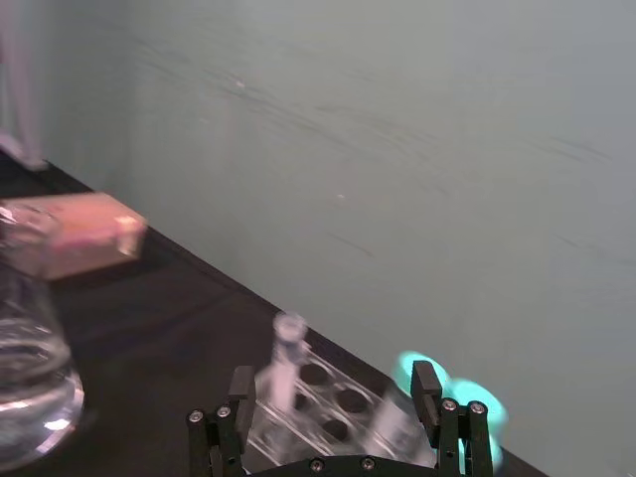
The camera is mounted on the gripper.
Input: From where this photo was taken, how far away is point (504, 271)?
Output: Estimated at 680 millimeters.
Input: the depth at point (180, 284)?
Output: Close to 468 millimeters.
Input: What distance separates point (283, 199) from the camera?
Output: It's roughly 855 millimeters from the lens.
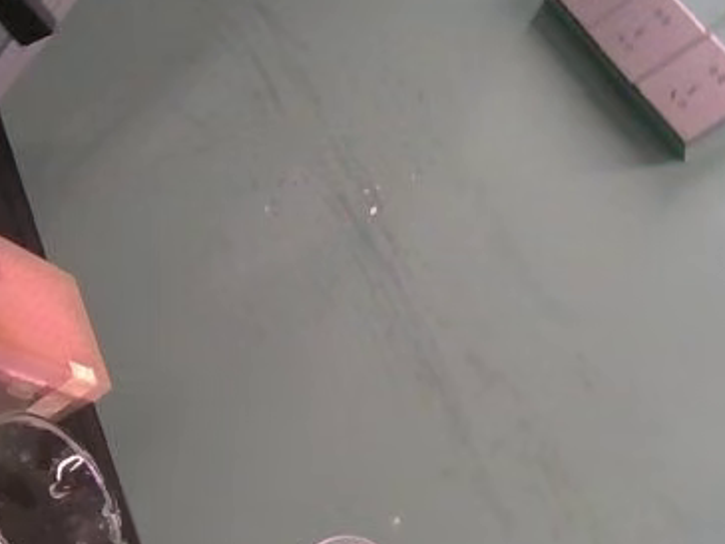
Input: From where this photo was taken, how far away is point (154, 451)?
Output: Estimated at 863 millimeters.
Input: the depth at point (251, 142)?
Output: Close to 943 millimeters.
Input: What distance separates point (142, 60) from the camera?
Output: It's roughly 1042 millimeters from the lens.
